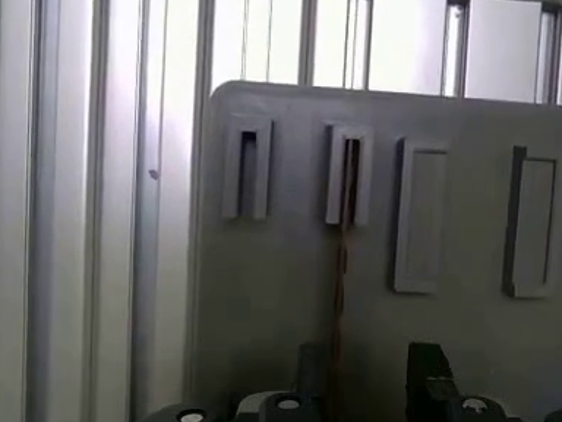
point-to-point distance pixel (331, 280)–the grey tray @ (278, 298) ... 21 mm
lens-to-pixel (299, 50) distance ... 223 mm
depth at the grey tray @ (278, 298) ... 225 mm
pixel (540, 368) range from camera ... 230 mm
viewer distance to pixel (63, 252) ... 229 mm
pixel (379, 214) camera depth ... 220 mm
